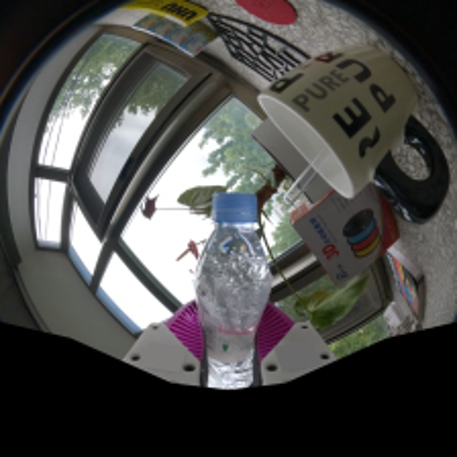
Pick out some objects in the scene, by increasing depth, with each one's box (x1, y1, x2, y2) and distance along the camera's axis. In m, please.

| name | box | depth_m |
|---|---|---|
| 3D pen box | [290, 184, 400, 286] | 0.303 |
| green leafy plant | [177, 165, 369, 328] | 0.357 |

